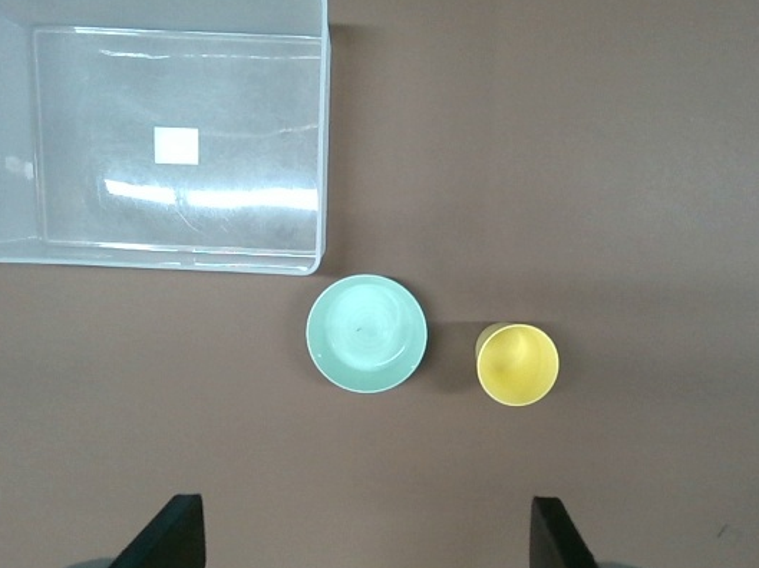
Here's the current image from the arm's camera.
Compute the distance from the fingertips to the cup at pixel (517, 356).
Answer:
0.442 meters.
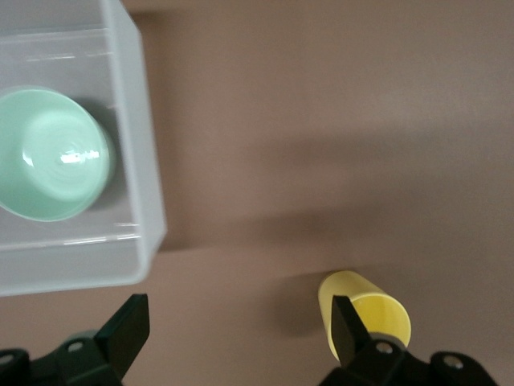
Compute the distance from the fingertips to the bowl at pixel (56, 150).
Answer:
0.282 meters.
